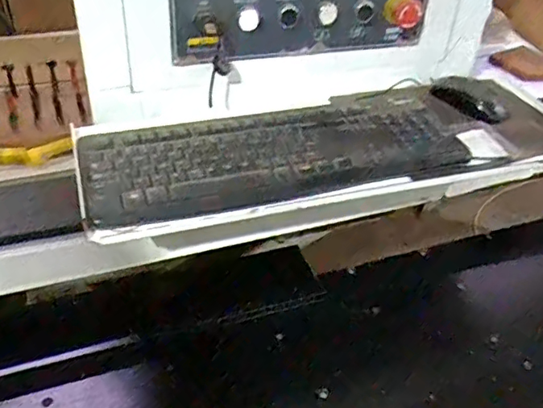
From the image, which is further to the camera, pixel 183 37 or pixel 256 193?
pixel 183 37

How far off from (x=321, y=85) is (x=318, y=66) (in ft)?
0.11

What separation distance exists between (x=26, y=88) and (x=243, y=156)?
0.44m

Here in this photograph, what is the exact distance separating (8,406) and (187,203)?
314 millimetres

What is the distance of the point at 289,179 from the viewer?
23.16 inches

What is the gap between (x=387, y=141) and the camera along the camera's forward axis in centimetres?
64.8

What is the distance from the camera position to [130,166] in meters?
0.59

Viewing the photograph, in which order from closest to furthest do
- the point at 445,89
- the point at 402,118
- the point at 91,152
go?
the point at 91,152
the point at 402,118
the point at 445,89

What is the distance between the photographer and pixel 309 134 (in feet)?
2.11

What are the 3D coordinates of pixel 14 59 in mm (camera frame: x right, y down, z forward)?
(-416, -233, 881)

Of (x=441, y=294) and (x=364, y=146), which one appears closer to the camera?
(x=364, y=146)

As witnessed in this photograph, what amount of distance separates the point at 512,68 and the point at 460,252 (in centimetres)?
40.5

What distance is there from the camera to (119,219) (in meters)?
0.54

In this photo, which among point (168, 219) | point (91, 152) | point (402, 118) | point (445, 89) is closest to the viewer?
point (168, 219)

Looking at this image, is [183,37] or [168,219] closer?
[168,219]

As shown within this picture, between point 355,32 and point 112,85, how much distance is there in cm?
34.5

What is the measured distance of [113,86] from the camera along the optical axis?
2.278ft

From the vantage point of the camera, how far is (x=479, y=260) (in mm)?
863

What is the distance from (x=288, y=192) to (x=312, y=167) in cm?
4.2

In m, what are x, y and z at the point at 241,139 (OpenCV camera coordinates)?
(-0.035, -0.075, 0.629)

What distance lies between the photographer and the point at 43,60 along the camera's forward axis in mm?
885

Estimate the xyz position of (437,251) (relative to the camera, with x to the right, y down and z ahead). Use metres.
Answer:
(0.257, 0.074, 0.848)

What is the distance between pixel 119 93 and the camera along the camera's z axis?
0.70 meters
